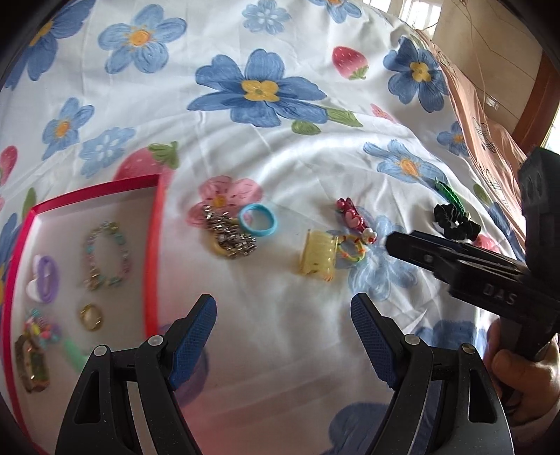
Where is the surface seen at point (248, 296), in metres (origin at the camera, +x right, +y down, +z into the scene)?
(-0.027, 0.044, 0.162)

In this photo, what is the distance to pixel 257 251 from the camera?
19.0 centimetres

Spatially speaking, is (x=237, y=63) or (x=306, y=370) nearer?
(x=306, y=370)

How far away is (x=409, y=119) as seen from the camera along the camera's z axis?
0.48 metres

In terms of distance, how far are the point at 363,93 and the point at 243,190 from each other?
18.99 inches

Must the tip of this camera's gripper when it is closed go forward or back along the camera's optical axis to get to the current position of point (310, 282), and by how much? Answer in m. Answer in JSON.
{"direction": "forward", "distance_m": 0.046}

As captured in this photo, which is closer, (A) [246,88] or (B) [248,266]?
(B) [248,266]

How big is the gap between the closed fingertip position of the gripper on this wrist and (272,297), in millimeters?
37

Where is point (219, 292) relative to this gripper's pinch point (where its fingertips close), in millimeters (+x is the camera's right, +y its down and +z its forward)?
(-49, 6, 29)

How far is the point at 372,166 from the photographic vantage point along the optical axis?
0.29 meters

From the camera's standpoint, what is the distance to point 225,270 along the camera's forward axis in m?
0.17

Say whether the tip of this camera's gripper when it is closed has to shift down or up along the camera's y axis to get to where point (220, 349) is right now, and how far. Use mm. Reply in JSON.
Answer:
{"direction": "down", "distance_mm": 41}

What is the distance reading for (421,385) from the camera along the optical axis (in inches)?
1.78

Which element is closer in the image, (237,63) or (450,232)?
(450,232)

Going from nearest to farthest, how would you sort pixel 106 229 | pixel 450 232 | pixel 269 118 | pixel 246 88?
pixel 106 229 → pixel 450 232 → pixel 269 118 → pixel 246 88

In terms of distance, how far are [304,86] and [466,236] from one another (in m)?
0.43

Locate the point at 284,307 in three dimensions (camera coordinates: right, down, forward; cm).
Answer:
(0.1, 5.2, 16.1)

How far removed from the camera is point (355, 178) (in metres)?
0.25

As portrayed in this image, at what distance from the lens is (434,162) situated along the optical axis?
343 millimetres

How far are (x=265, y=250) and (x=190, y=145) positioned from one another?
0.618 feet

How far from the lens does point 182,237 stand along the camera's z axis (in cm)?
18.8

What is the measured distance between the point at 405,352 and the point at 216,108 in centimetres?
40.5

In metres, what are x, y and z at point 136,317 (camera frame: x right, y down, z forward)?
(-0.110, 0.058, 0.126)

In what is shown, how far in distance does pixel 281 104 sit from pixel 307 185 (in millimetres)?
232

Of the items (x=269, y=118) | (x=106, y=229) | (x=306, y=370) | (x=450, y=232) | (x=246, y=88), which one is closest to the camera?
(x=306, y=370)

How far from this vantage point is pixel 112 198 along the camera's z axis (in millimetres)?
173
